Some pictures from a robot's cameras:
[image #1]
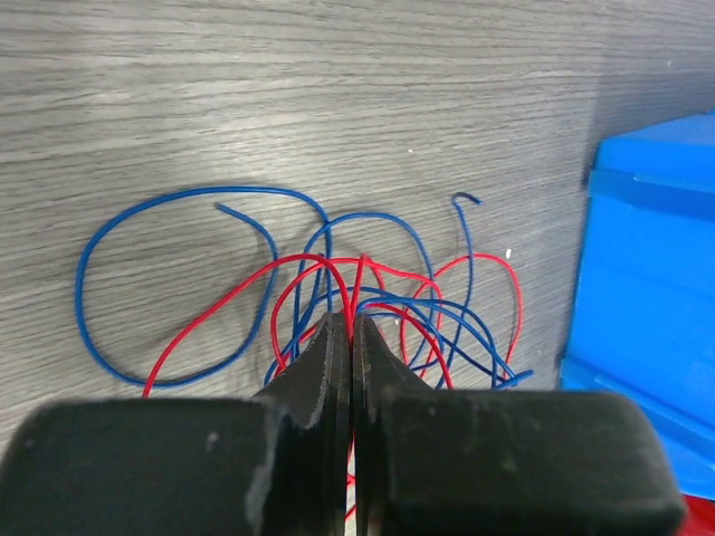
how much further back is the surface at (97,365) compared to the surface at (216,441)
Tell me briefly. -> by 10.2 centimetres
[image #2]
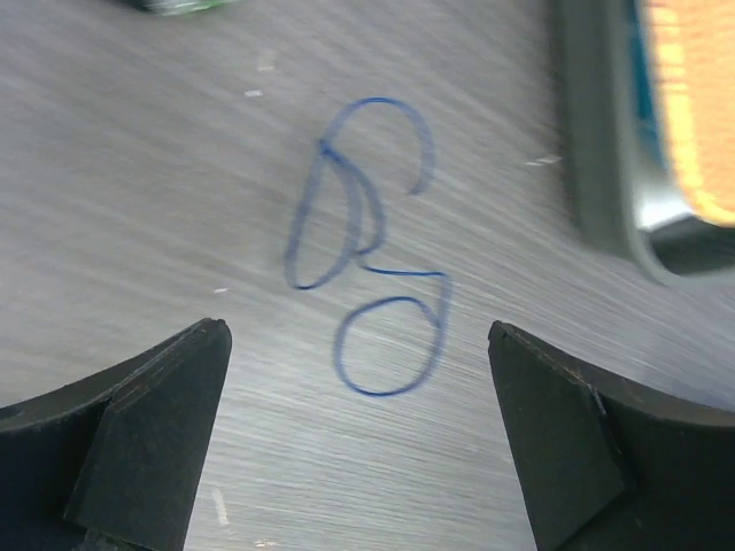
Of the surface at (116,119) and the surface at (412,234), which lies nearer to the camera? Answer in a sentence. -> The closer one is the surface at (116,119).
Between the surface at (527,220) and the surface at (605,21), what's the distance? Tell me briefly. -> Just about 11.9 centimetres.
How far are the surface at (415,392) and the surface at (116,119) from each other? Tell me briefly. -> Straight line: 22.3 centimetres.
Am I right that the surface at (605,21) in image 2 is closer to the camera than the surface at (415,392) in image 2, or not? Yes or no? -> Yes
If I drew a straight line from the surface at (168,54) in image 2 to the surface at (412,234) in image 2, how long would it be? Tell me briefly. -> About 15.7 centimetres.
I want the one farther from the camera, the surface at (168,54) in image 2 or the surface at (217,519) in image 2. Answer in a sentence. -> That's the surface at (217,519) in image 2.
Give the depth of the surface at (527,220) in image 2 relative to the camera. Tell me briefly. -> Looks like 30.1 centimetres.
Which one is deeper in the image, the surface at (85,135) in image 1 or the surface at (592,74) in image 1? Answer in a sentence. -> That would be the surface at (592,74) in image 1.
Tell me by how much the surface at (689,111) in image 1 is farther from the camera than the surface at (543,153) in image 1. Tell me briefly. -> Around 8.5 centimetres deeper.
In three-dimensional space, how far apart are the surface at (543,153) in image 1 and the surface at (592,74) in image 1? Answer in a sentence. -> I'd say 5.2 centimetres.
